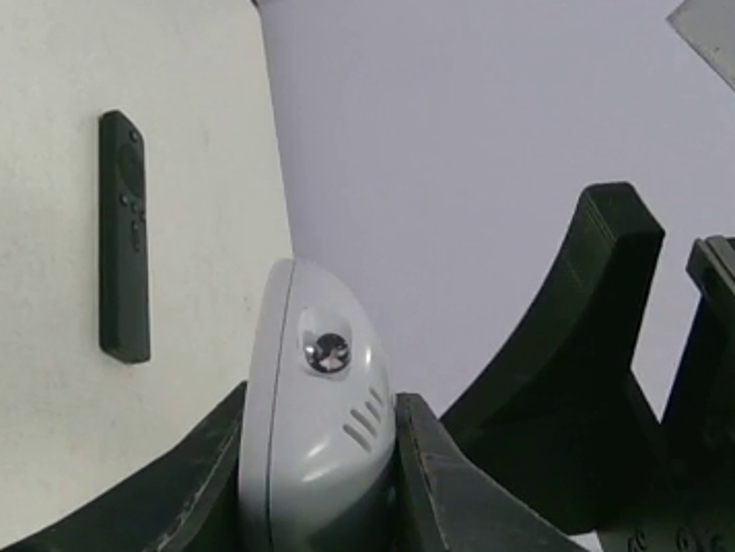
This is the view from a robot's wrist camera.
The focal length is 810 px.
Input: The white remote control seen at (x=311, y=499) is less than 7 cm from camera, true?
Output: No
Input: Where along the depth axis is point (x=631, y=548), counting from the camera (cm)?
Output: Approx. 19.5 cm
Input: From the camera, how far is point (x=289, y=435) (cm)?
Output: Approx. 10.5 cm
Input: How far is the slim black remote seen at (x=120, y=235) from me, looking through this camera (cm)?
Output: Approx. 45.2 cm
Input: What's the depth of point (x=421, y=303) in this frame (cm)?
Output: Approx. 88.0 cm
Input: The slim black remote seen at (x=120, y=235) to the white remote control seen at (x=311, y=499), how far (cm)?
Output: Approx. 37.7 cm
